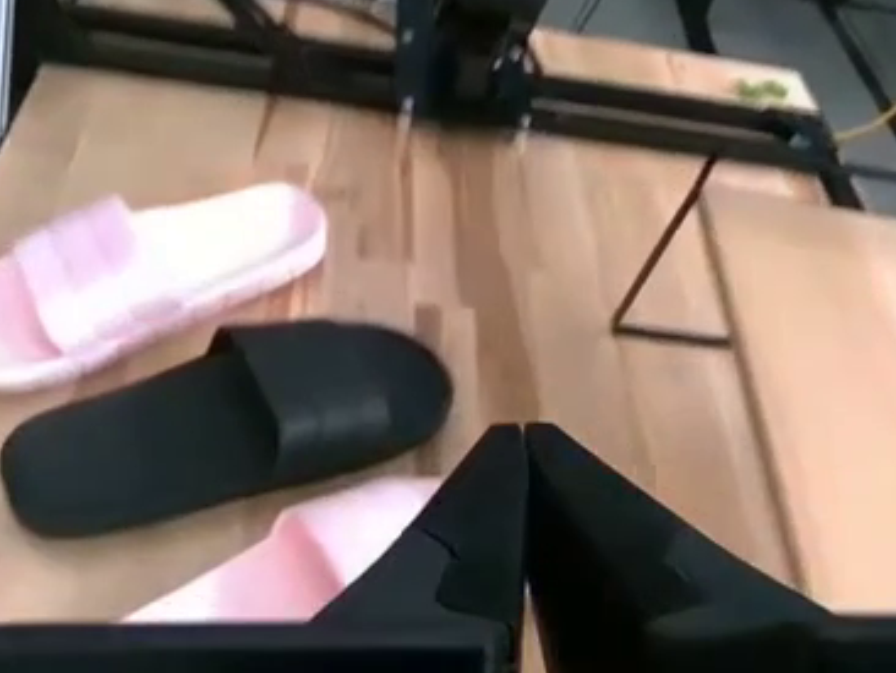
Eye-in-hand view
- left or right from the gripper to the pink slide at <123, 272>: Left.
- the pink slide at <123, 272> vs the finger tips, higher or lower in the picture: Higher.
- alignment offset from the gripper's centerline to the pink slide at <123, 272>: 21.2 centimeters to the left, 8.5 centimeters down.
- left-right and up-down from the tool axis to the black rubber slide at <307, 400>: 9.4 centimeters to the left, 14.0 centimeters down.
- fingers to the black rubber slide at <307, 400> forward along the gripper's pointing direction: 29.9 centimeters.
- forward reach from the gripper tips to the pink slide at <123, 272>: 35.8 centimeters.
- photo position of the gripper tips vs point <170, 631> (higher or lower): Higher.
